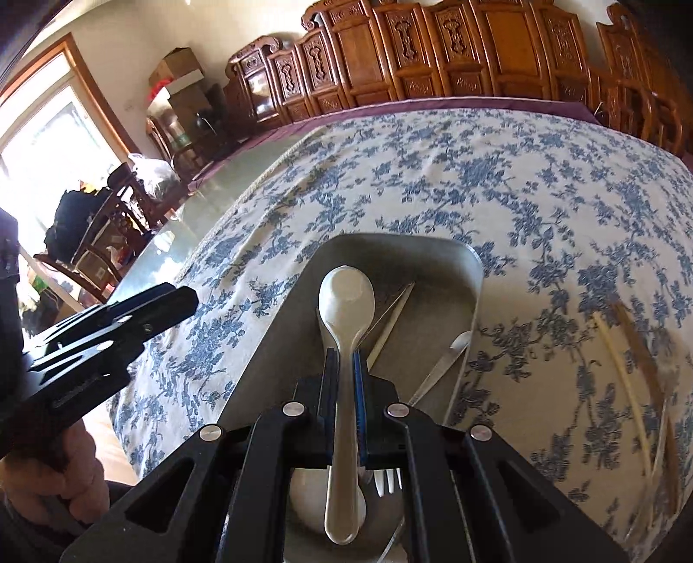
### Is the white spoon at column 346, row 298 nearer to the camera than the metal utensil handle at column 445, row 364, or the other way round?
white spoon

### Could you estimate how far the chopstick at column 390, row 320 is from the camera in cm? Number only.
20.3

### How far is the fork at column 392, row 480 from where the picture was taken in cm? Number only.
11.4

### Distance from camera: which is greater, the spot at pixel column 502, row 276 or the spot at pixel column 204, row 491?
spot at pixel column 502, row 276

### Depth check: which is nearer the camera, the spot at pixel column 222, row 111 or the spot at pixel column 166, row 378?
spot at pixel column 166, row 378

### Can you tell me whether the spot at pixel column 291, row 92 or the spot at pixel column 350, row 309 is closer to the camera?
spot at pixel column 350, row 309

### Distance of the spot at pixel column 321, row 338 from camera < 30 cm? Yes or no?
yes

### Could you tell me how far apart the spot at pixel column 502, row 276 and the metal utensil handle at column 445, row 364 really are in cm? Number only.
9.0

